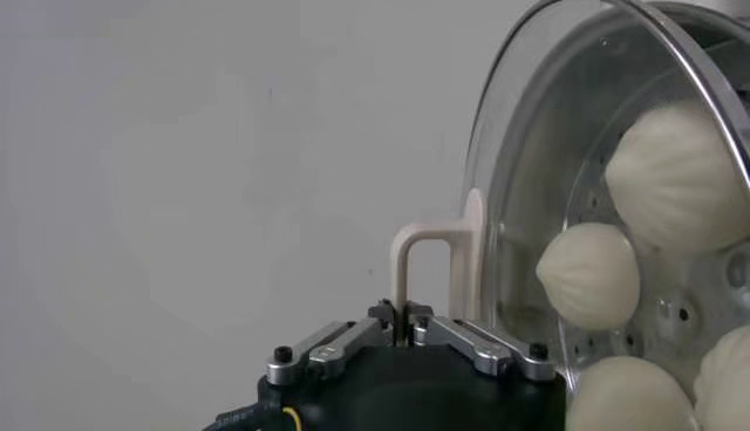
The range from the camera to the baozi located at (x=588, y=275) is 25.0 centimetres.
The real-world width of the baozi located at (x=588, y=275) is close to 6.2 centimetres.
